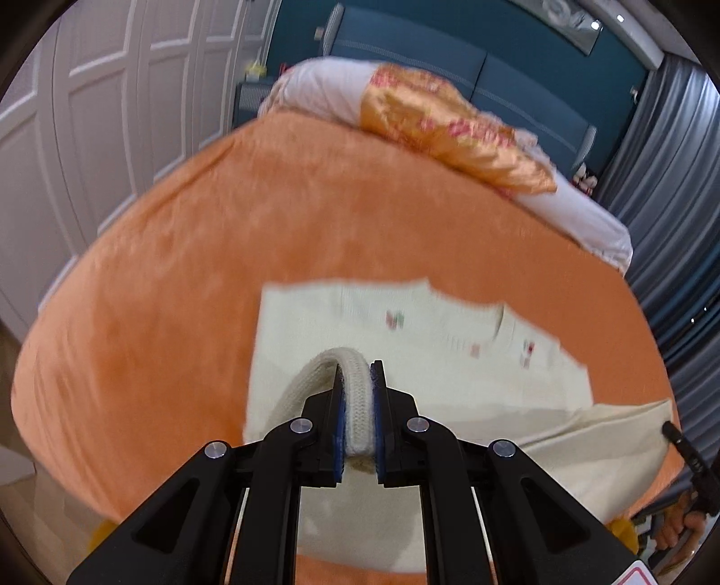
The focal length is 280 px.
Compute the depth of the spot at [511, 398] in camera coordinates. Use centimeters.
around 30.6 cm
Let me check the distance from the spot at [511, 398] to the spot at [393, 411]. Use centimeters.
around 29.8 cm
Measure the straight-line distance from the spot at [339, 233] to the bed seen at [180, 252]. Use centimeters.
around 24.5 cm
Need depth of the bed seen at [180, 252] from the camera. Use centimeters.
around 31.7 cm
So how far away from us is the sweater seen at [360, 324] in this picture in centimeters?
around 31.8 cm
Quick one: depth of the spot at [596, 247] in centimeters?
around 85.7 cm
